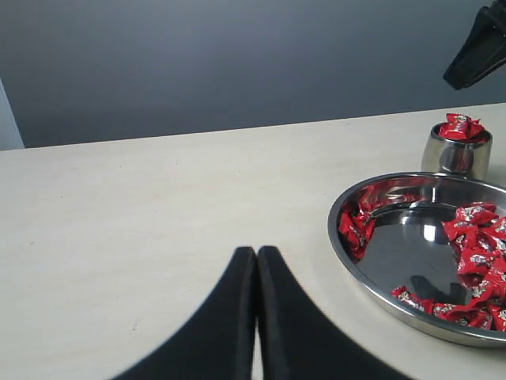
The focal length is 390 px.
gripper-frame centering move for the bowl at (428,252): 18.8cm to the right, 15.7cm down
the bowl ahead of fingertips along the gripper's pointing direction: 26.3cm
